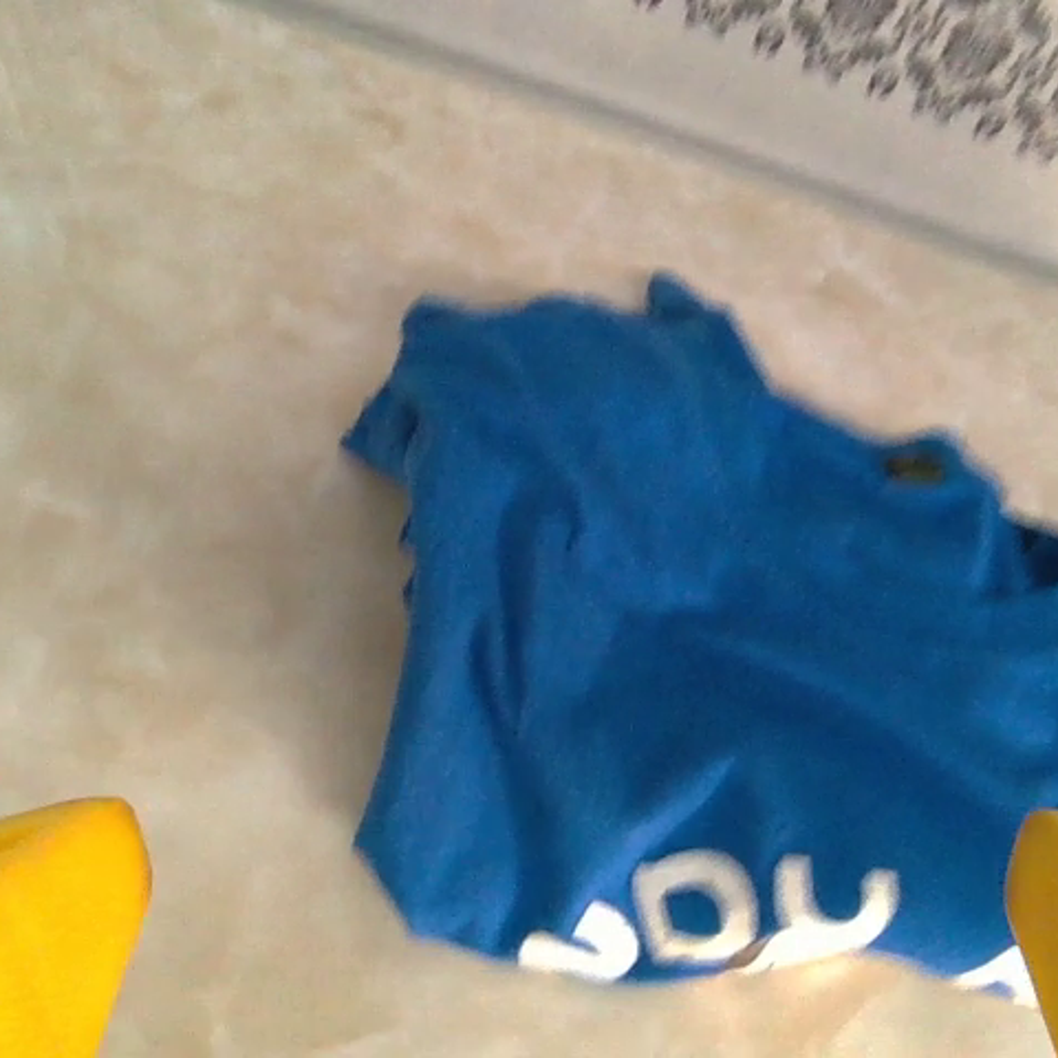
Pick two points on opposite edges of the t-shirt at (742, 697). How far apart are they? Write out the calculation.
Physical span ≈ 17.0 cm
Edge pixels: (729, 968), (758, 369)
Span in pixels = √((758 − 729)² + (968 − 369)²) = 600 px
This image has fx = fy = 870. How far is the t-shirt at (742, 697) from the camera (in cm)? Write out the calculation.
Depth = focal length × physical span ÷ span in pixels = 870 × 17.0 ÷ 600 = 24.6 cm
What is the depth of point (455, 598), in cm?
19.8
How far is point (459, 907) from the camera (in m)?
0.201
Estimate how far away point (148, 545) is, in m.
0.246
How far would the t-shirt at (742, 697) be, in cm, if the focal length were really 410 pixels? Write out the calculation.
Depth = focal length × physical span ÷ span in pixels = 410 × 17.0 ÷ 600 = 11.6 cm
